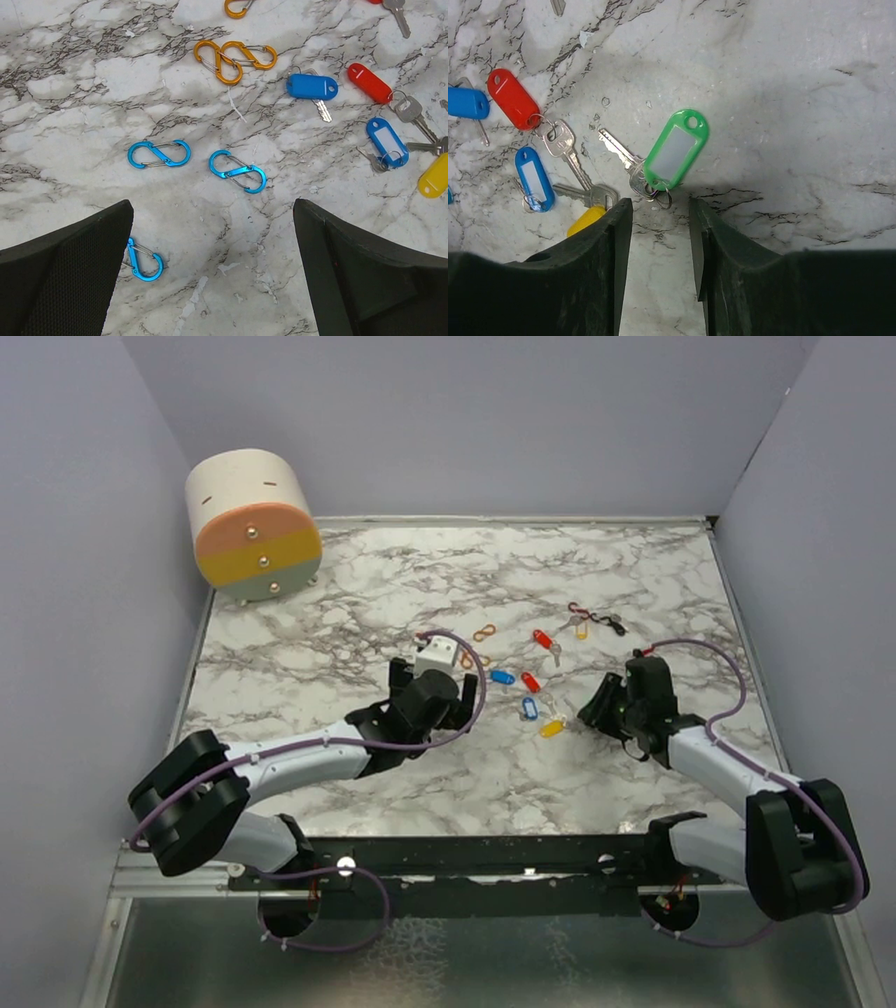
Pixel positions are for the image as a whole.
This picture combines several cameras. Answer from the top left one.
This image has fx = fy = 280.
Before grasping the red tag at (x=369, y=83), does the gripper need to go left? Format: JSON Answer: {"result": false}
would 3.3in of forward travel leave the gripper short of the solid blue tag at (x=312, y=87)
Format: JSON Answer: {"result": true}
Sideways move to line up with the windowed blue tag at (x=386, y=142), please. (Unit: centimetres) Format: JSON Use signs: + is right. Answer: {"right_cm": 15.0}
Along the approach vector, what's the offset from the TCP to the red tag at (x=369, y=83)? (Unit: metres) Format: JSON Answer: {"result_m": 0.139}
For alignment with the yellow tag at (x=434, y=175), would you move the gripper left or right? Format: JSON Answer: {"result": "right"}
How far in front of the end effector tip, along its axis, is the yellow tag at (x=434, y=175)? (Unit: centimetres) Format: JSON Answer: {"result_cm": 6.9}
